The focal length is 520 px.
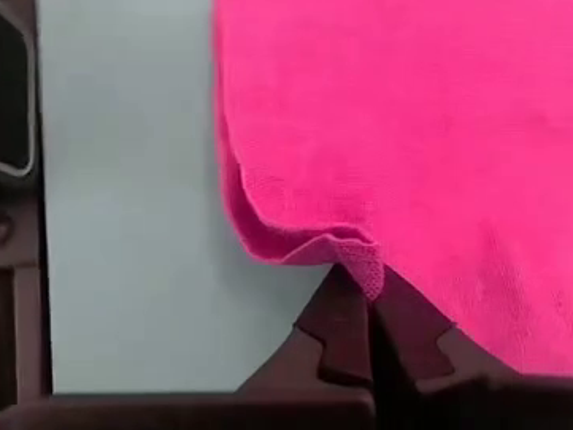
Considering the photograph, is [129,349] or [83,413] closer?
[83,413]

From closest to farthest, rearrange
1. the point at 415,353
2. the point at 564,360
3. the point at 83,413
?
1. the point at 83,413
2. the point at 415,353
3. the point at 564,360

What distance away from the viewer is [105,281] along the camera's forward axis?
0.428 feet

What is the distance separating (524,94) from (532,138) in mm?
13

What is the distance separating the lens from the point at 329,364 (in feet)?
0.208

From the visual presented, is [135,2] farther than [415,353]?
Yes

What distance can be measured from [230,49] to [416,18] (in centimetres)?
5.3

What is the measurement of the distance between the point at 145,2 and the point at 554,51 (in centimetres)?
11.7

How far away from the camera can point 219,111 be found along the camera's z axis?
0.453 ft

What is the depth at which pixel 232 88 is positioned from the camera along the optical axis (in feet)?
0.452

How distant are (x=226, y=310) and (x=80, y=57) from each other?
81 millimetres

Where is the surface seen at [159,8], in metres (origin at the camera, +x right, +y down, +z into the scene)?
(-0.036, -0.059, 0.145)

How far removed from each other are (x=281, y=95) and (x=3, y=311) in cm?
9.1

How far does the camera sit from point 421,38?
0.455 feet

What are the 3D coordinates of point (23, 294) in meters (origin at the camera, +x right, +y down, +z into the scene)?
(-0.066, 0.020, 0.131)

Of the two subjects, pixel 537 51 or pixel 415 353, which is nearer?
pixel 415 353

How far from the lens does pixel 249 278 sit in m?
0.131

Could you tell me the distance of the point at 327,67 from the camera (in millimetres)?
138

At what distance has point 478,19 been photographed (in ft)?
0.457

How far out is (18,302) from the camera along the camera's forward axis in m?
0.130

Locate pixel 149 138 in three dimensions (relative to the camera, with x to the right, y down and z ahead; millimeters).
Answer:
(-36, -20, 137)

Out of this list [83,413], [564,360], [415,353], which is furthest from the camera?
[564,360]

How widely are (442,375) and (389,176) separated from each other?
7.6cm
